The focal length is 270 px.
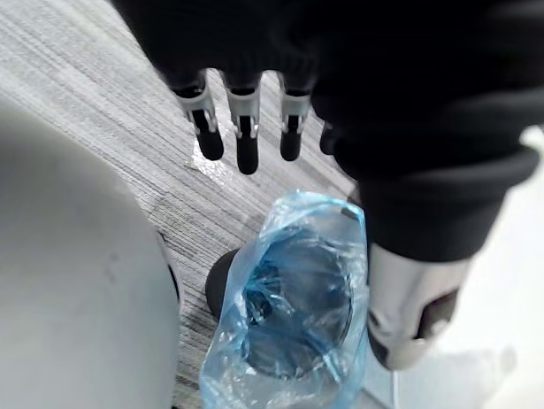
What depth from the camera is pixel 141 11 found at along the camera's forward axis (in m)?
0.063

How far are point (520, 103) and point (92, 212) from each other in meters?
0.208

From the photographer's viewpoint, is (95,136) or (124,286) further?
(95,136)

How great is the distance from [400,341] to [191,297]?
0.541 metres

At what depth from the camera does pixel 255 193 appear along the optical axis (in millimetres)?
659

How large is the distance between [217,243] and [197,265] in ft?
0.205

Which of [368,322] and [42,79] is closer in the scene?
[368,322]

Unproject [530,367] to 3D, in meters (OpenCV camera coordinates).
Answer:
(0.372, 0.235, 0.365)

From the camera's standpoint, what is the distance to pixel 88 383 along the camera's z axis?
0.433 ft

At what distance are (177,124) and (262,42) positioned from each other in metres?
0.602

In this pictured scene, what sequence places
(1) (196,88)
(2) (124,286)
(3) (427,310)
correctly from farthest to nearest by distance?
(2) (124,286) > (1) (196,88) > (3) (427,310)

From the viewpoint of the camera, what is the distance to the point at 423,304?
0.216 feet

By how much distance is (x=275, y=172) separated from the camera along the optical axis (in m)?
0.697

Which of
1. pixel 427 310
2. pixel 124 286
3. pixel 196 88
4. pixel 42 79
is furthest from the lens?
pixel 42 79

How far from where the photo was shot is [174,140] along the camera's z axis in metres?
0.601

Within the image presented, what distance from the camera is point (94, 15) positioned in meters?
0.581

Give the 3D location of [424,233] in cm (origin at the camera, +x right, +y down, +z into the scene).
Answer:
(3.2, 0.6, 5.6)

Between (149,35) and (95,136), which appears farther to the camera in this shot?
(95,136)

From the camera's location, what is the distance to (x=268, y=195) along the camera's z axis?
0.675 meters

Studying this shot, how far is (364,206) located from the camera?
0.062 metres

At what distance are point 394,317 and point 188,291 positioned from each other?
21.38 inches

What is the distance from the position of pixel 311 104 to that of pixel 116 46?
69.4 cm

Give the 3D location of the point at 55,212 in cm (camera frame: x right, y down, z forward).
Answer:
(-12.4, 0.5, 15.5)
